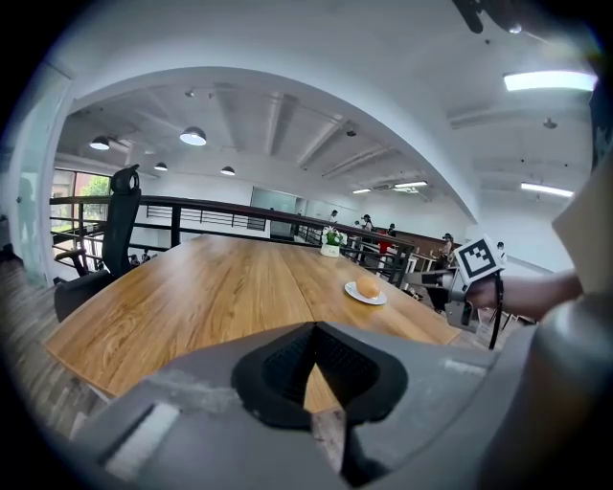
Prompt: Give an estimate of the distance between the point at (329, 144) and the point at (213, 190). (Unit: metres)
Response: About 4.79 metres, straight-line.

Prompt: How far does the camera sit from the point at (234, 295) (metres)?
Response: Maybe 0.34 metres.

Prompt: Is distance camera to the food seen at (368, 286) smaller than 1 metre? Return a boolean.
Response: true

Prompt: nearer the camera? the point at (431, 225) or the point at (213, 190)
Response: The point at (431, 225) is the nearer one.

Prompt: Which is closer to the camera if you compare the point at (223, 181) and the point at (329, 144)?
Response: the point at (329, 144)

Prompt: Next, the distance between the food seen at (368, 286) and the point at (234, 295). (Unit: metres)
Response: It's about 0.41 metres.

